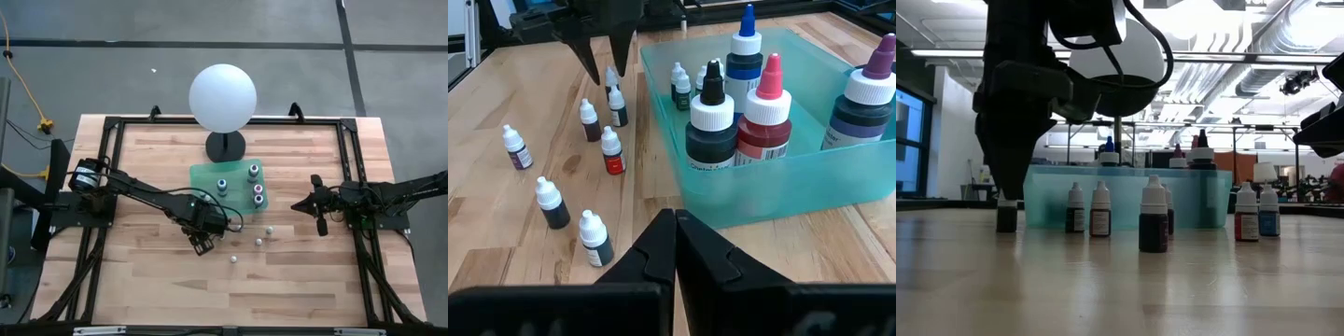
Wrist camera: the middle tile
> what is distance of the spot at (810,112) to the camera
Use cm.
35.1 centimetres from the camera.
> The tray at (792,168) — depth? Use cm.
Somewhere near 19.9 centimetres.
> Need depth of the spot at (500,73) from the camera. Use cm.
Looks like 52.0 centimetres.
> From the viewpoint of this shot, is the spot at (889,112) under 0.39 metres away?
yes
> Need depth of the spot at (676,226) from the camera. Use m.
0.089 metres or so.
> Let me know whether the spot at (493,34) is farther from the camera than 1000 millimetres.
no
